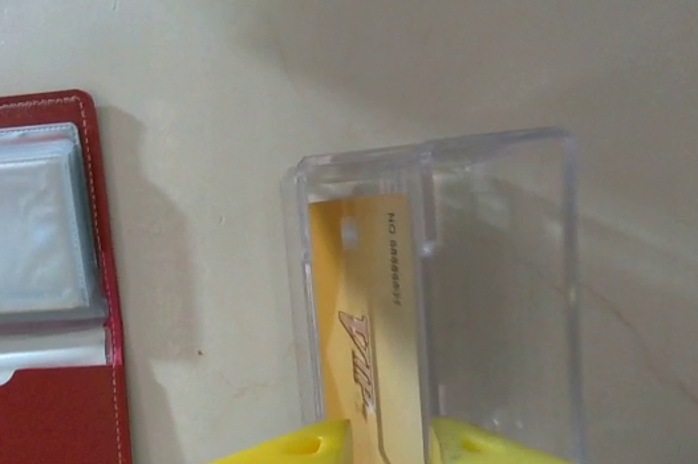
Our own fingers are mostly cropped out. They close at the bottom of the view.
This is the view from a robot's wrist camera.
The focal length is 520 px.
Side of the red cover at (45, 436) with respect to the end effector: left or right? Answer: left
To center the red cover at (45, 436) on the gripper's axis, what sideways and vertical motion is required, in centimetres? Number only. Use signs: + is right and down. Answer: (-13.0, 7.6)
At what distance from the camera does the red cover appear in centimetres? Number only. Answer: 19.6
